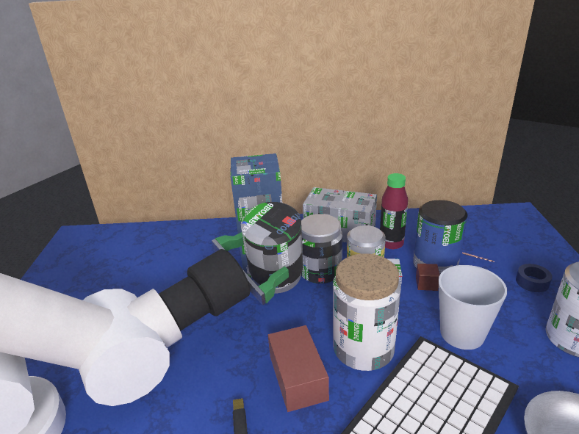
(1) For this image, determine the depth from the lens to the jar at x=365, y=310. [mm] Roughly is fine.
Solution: 537 mm.
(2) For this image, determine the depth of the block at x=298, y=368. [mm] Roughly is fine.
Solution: 553 mm.
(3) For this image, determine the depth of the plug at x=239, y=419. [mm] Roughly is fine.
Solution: 529 mm.
